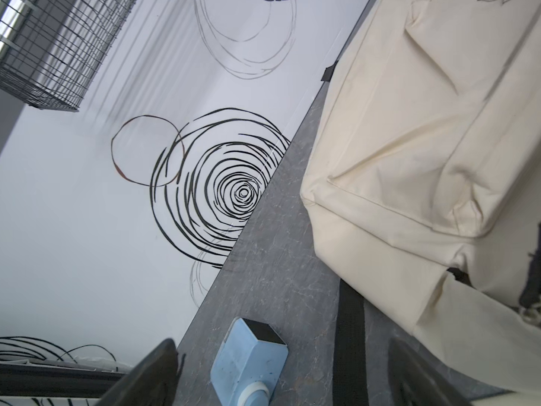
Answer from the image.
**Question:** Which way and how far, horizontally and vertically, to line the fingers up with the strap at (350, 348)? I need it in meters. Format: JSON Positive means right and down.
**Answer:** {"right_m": 0.057, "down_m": 0.111}

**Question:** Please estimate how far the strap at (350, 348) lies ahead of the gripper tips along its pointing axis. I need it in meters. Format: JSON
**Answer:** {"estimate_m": 0.078}

